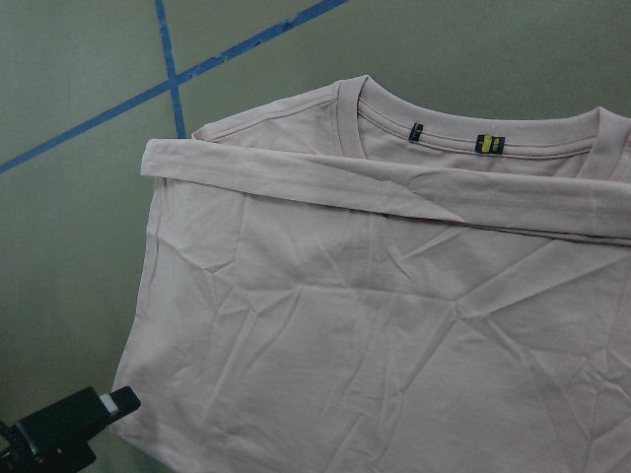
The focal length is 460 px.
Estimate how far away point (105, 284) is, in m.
0.458
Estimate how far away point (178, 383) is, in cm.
40.5
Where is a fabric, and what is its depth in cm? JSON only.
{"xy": [369, 300], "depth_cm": 33.4}
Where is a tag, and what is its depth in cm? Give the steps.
Pixel: (487, 145)
Endpoints: (477, 143), (503, 146)
Span in pixels = sqrt((503 - 477)**2 + (146 - 143)**2) = 26 px
Real span ~ 1.7 cm
Distance from the camera = focal length * real span / span in pixels = 460 * 1.7 / 26 = 30.1 cm
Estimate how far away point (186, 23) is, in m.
0.420
